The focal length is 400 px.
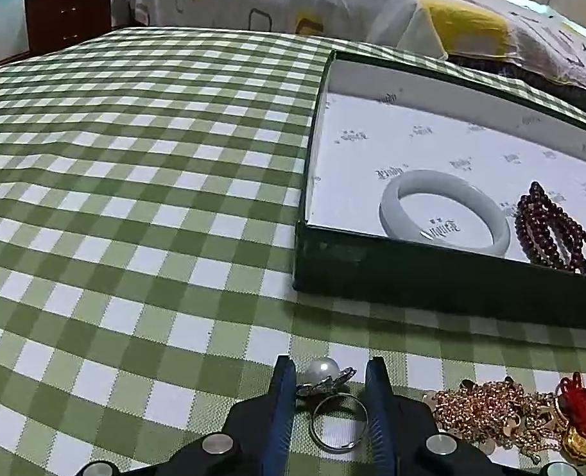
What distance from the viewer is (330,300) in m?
0.15

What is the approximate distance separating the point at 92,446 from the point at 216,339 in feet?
0.19

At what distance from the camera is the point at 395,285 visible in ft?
0.47

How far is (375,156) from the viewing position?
23.2 centimetres

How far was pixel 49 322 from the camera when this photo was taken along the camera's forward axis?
0.13m

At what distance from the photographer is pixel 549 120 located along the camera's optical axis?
281mm

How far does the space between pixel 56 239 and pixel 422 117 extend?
0.26 metres

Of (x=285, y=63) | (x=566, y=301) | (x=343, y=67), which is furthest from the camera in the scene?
(x=285, y=63)

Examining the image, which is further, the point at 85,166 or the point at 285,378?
the point at 85,166

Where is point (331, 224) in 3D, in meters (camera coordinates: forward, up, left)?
(0.181, 0.006, -0.018)

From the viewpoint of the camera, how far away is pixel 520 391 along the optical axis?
12.3cm

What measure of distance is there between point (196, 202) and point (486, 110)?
24.2cm

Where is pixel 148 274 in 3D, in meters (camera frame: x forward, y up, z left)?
(0.153, -0.014, 0.059)

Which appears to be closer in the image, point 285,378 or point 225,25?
point 285,378

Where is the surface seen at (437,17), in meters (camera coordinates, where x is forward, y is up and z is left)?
(0.469, 0.317, -0.192)

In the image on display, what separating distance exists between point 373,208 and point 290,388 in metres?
0.11

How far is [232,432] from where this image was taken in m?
0.08

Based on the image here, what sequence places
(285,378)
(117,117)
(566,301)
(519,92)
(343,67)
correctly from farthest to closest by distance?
1. (519,92)
2. (343,67)
3. (117,117)
4. (566,301)
5. (285,378)

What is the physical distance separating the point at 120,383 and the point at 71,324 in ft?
0.11

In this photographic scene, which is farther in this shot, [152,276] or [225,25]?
[225,25]

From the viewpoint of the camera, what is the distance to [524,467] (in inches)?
4.08

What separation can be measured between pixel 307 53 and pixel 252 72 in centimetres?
8.2

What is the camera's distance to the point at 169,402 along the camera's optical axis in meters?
0.12
